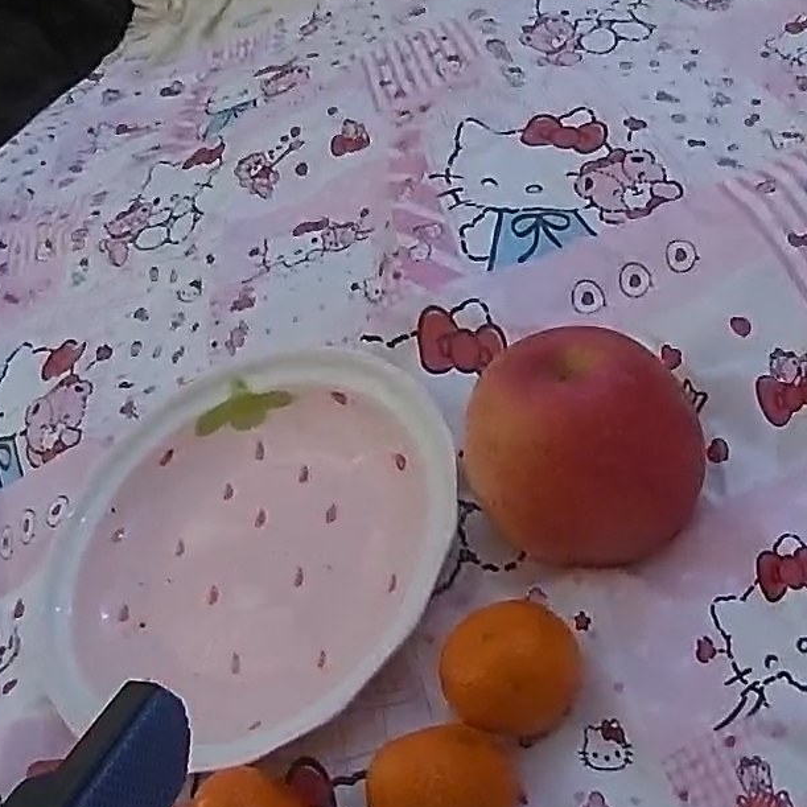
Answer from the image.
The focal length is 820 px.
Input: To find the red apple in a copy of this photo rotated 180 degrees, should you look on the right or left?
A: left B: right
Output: A
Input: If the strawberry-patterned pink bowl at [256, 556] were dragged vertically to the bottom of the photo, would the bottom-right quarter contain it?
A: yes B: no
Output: B
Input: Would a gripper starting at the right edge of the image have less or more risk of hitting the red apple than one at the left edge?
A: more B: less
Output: A
